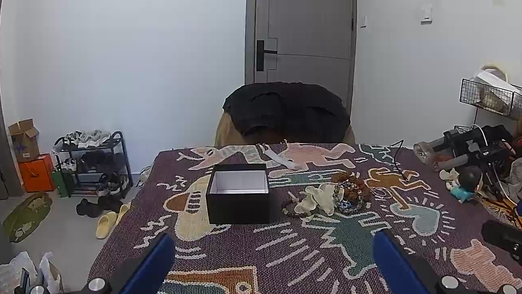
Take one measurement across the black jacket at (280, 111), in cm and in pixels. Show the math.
Real size: about 47.5 cm
Edges: (224, 109), (348, 114)
Apparent size = sqrt((348 - 224)^2 + (114 - 109)^2) = 124 px
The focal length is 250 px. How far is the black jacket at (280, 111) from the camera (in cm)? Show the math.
Depth = focal length * real size / apparent size = 250 * 47.5 / 124 = 95.8 cm
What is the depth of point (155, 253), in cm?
9.1
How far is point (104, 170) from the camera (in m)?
1.63
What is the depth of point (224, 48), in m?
1.69
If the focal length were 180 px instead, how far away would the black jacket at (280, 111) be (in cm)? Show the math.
Depth = focal length * real size / apparent size = 180 * 47.5 / 124 = 69.0 cm
